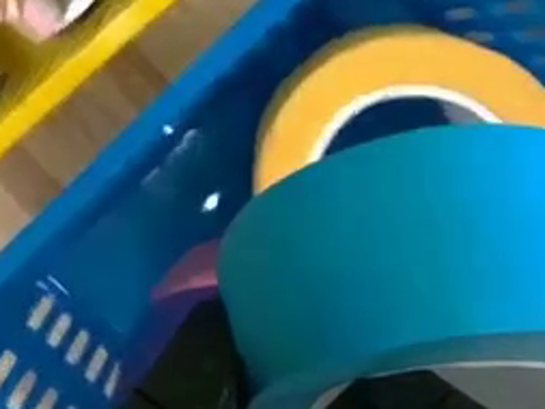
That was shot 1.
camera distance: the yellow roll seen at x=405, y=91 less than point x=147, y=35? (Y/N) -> Y
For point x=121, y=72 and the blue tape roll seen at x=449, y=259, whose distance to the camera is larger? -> The more distant is point x=121, y=72.
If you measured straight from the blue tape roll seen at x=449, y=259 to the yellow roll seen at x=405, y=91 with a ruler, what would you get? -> About 5.6 cm.
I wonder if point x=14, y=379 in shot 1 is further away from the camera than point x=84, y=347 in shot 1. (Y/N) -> N
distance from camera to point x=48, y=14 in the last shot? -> The camera is 14.7 cm from point x=48, y=14 in the last shot.
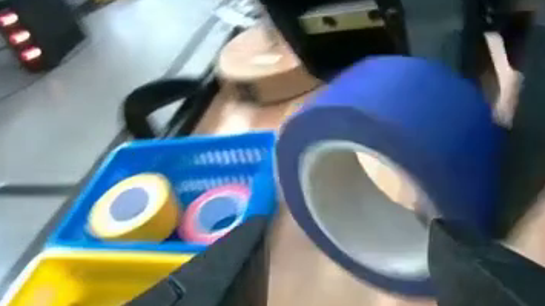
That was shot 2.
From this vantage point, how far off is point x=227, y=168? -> I'd say 41.2 cm.
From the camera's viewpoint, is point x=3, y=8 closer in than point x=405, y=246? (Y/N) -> N
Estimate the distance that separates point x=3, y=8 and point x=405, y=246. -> Roughly 327.0 cm in a straight line.
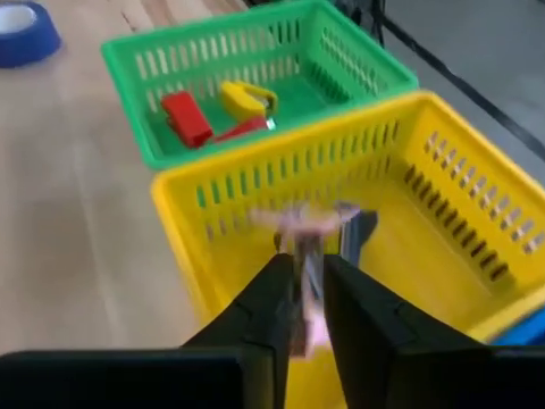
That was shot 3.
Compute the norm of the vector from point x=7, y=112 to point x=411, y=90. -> Roughly 27.1 cm in a straight line.
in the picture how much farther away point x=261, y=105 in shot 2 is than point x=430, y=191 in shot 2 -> 41.8 cm farther.
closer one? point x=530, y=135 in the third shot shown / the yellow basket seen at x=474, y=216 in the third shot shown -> That's the yellow basket seen at x=474, y=216 in the third shot shown.
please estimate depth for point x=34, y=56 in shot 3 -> Point x=34, y=56 in shot 3 sits about 29.3 cm away.
